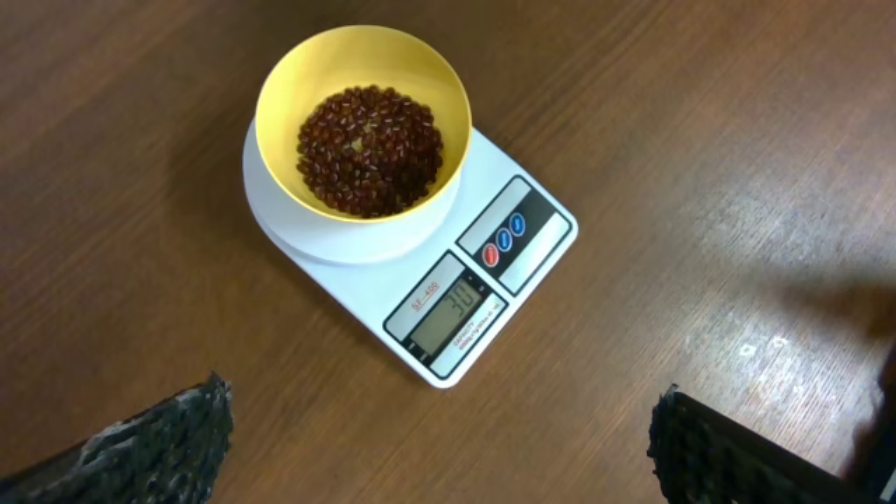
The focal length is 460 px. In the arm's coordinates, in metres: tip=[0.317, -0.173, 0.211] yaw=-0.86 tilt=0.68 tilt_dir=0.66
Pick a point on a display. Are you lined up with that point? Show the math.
Display: pixel (458, 303)
Where the gripper would land, going straight down: (433, 374)
Offset right in the image ≈ 0.016 m
Offset up in the image ≈ 0.046 m
Image right, in the arm's axes = (cos(yaw), sin(yaw)) = (cos(-0.86), sin(-0.86)) = (0.652, -0.758)
Image up, in the arm's axes = (-sin(yaw), cos(yaw)) = (0.758, 0.652)
Move = offset right × image right + offset up × image up = 0.016 × (0.652, -0.758) + 0.046 × (0.758, 0.652) = (0.045, 0.018) m
Target = tip + move = (0.317, -0.173) + (0.045, 0.018) = (0.362, -0.155) m
Length of the move = √(0.045² + 0.018²) = 0.048 m
Lined up (within 0.02 m)? 0.048 ≥ 0.02, so no
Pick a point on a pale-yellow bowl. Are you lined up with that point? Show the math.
Pale-yellow bowl: pixel (353, 56)
Where the gripper would land, going straight down: (433, 374)
Offset right in the image ≈ -0.054 m
Offset up in the image ≈ 0.192 m
Image right, in the arm's axes = (cos(yaw), sin(yaw)) = (cos(-0.86), sin(-0.86)) = (0.652, -0.758)
Image up, in the arm's axes = (-sin(yaw), cos(yaw)) = (0.758, 0.652)
Move = offset right × image right + offset up × image up = -0.054 × (0.652, -0.758) + 0.192 × (0.758, 0.652) = (0.110, 0.166) m
Target = tip + move = (0.317, -0.173) + (0.110, 0.166) = (0.427, -0.007) m
Length of the move = √(0.110² + 0.166²) = 0.199 m
Lined up (within 0.02 m)? 0.199 ≥ 0.02, so no
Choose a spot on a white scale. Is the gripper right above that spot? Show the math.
White scale: pixel (434, 273)
Where the gripper would land, going straight down: (433, 374)
Offset right in the image ≈ -0.001 m
Offset up in the image ≈ 0.065 m
Image right, in the arm's axes = (cos(yaw), sin(yaw)) = (cos(-0.86), sin(-0.86)) = (0.652, -0.758)
Image up, in the arm's axes = (-sin(yaw), cos(yaw)) = (0.758, 0.652)
Move = offset right × image right + offset up × image up = -0.001 × (0.652, -0.758) + 0.065 × (0.758, 0.652) = (0.049, 0.043) m
Target = tip + move = (0.317, -0.173) + (0.049, 0.043) = (0.366, -0.130) m
Length of the move = √(0.049² + 0.043²) = 0.065 m
Lined up (within 0.02 m)? 0.065 ≥ 0.02, so no
